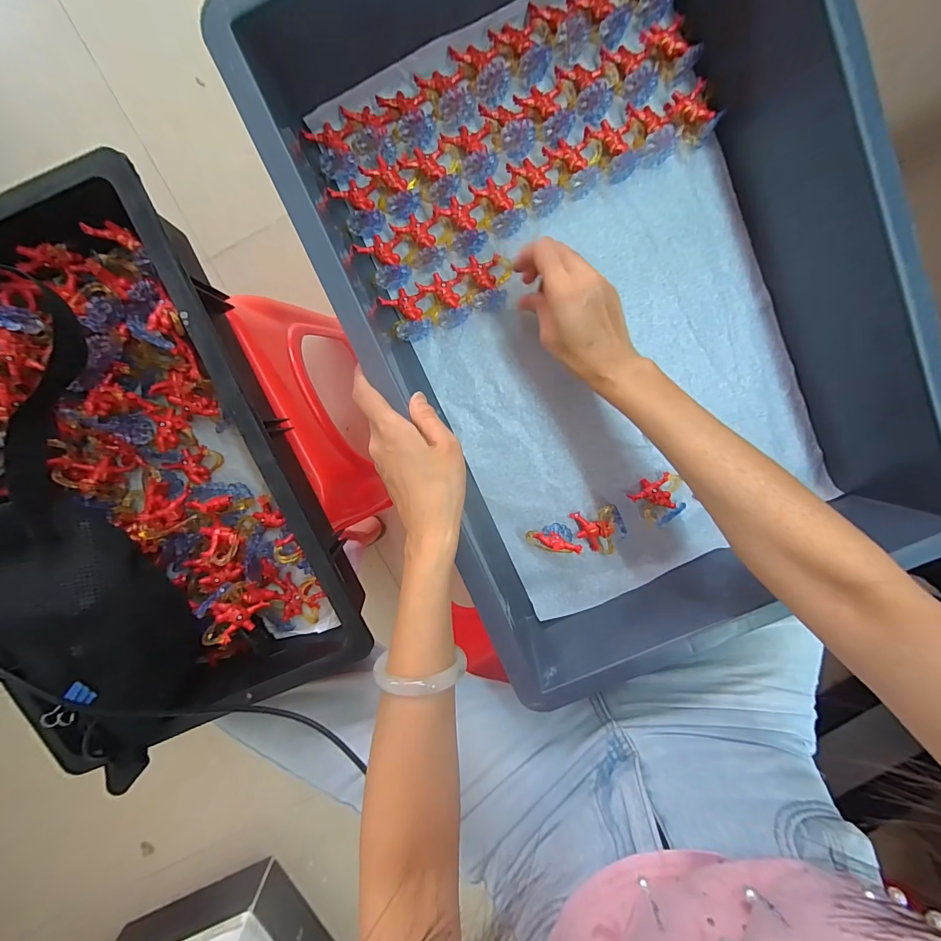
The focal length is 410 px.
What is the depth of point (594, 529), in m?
0.425
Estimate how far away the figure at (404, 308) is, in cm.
39.7
